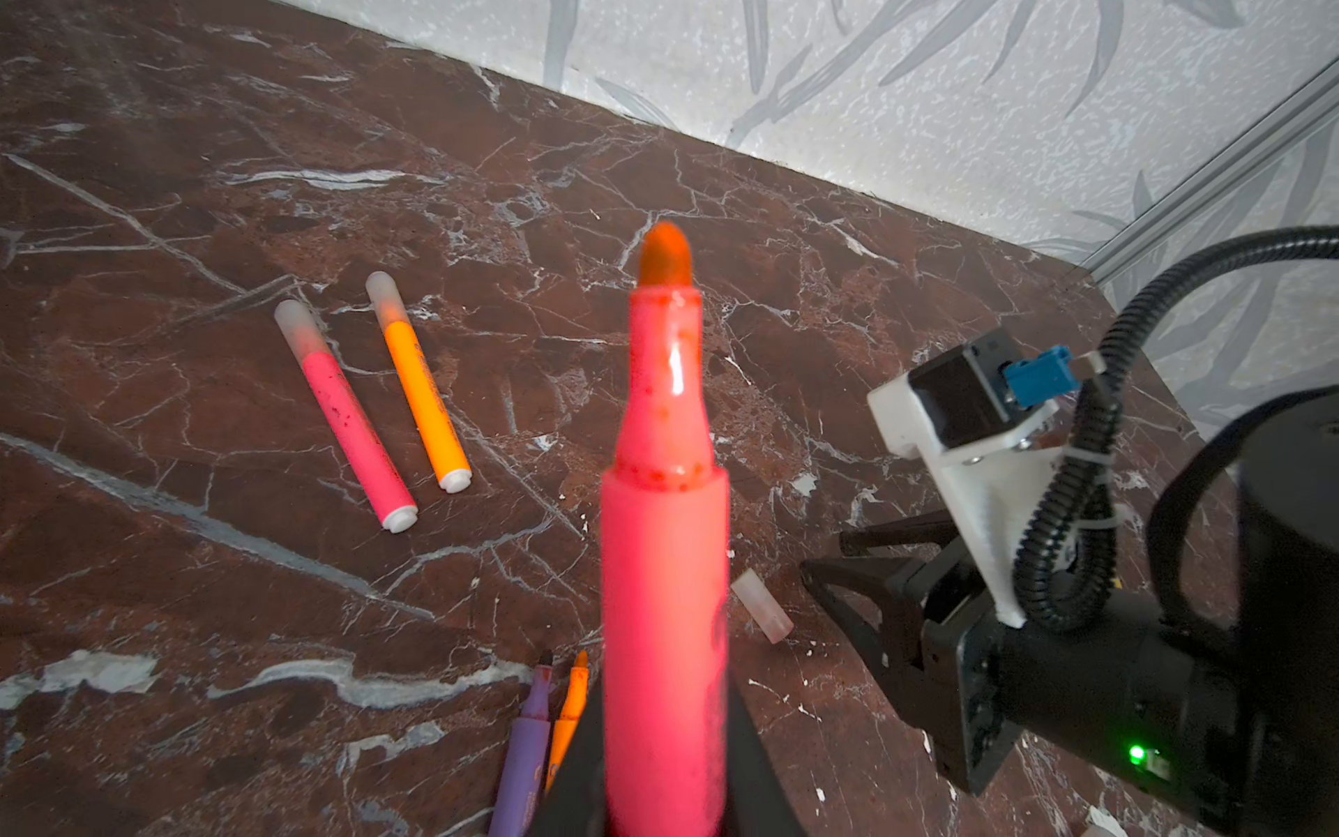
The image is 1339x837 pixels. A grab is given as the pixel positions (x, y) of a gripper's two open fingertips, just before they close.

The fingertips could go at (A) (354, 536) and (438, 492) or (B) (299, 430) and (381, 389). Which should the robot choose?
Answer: B

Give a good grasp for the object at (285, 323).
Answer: [[303, 432], [386, 400]]

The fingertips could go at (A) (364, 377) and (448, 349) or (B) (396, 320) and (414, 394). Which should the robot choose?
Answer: A

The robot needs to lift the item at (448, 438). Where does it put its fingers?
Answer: [[379, 390], [450, 372]]

